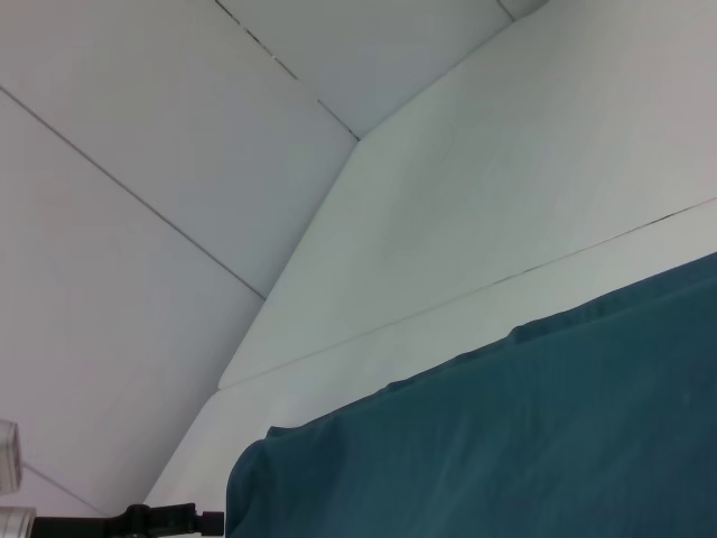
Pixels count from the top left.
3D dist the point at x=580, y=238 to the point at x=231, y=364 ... 630 millimetres
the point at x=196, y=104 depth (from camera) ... 1139 millimetres
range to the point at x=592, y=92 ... 666 millimetres
